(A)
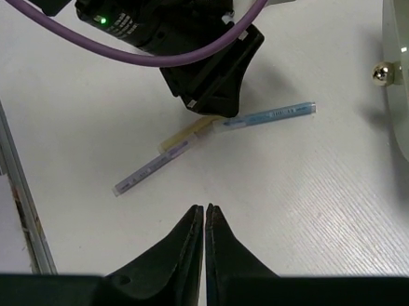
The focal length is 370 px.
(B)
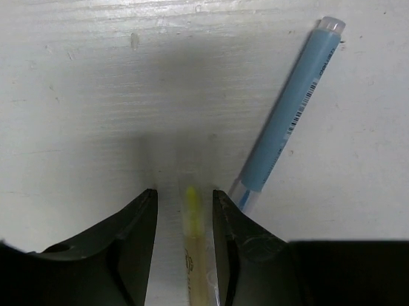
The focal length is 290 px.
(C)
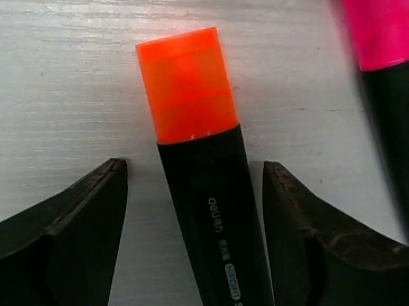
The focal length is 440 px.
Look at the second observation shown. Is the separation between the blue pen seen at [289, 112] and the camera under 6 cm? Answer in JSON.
{"value": false}
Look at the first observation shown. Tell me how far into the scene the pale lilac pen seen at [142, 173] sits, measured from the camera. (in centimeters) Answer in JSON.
{"value_cm": 43.9}
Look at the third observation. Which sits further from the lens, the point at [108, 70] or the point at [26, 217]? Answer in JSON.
{"value": "point at [108, 70]"}
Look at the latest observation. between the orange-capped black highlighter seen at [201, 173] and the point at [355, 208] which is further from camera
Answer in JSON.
{"value": "point at [355, 208]"}
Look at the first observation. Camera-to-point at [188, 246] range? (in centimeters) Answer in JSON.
{"value_cm": 10.0}
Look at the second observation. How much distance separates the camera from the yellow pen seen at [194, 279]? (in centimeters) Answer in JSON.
{"value_cm": 16.5}
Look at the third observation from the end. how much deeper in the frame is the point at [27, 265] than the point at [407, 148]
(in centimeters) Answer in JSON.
{"value_cm": 13.5}
